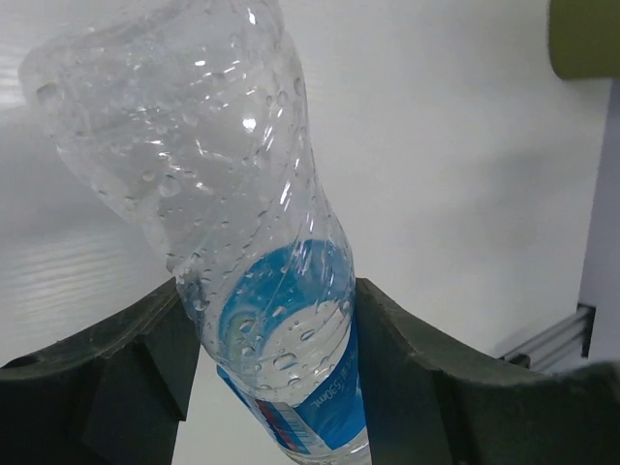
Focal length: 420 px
Need the closer of the surface at [439, 155] and the surface at [356, 345] to the camera.

The surface at [356, 345].

I want to know how far the surface at [370, 239] is from the surface at [356, 345]. Round it.

0.24 meters.

checking depth order, the surface at [407, 116] or the surface at [42, 212] nearer the camera?

The surface at [42, 212].

Between the surface at [301, 278] and the surface at [42, 212], how far is it? Round it.

0.17 meters.

